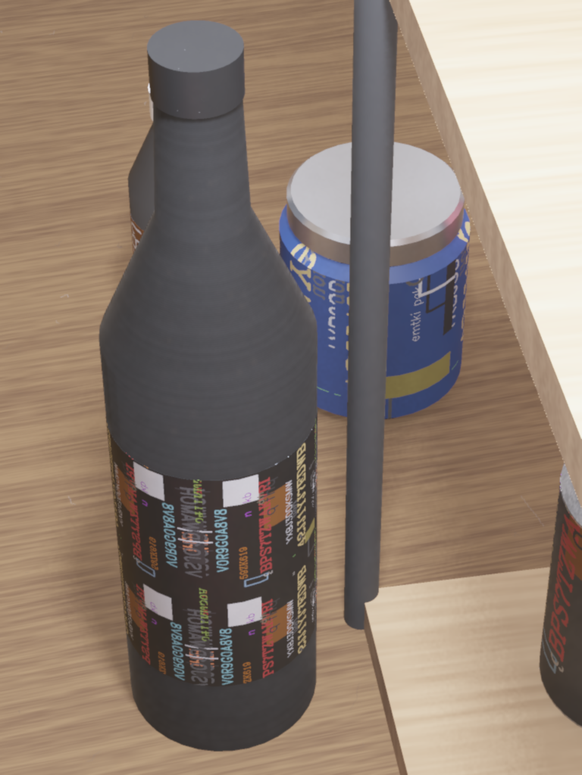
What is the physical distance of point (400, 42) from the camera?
1.18m

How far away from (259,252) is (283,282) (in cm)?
1.8

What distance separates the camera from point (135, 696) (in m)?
0.80

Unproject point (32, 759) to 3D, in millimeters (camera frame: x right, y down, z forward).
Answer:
(-102, 147, 786)

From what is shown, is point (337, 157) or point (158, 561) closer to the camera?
point (158, 561)

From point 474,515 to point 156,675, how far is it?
0.603ft

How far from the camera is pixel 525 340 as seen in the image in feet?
1.61

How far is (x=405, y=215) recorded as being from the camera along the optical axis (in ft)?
2.87

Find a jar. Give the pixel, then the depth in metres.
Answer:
(414, 273), 0.873 metres

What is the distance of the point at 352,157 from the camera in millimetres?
681

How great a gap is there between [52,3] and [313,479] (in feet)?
1.89

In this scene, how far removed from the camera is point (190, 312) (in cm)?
65.5

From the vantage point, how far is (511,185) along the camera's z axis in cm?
51.9

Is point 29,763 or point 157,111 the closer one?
point 157,111

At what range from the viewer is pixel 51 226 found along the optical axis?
1.04 meters

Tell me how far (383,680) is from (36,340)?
0.922 ft

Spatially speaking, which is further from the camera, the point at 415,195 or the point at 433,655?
the point at 415,195

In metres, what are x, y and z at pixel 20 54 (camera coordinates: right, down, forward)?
(-0.159, -0.196, 1.170)
